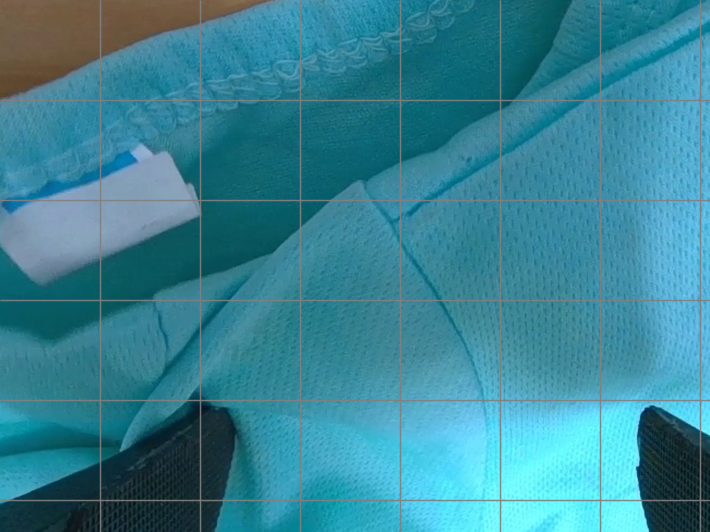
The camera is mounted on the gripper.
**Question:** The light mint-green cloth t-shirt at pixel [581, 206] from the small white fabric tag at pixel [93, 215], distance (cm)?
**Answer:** 8.1 centimeters

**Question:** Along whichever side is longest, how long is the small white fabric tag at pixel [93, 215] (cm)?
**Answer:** 3.0 centimeters

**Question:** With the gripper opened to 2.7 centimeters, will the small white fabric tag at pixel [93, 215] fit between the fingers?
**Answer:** Yep

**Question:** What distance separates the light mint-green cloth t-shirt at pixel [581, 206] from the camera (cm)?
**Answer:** 12.4 centimeters

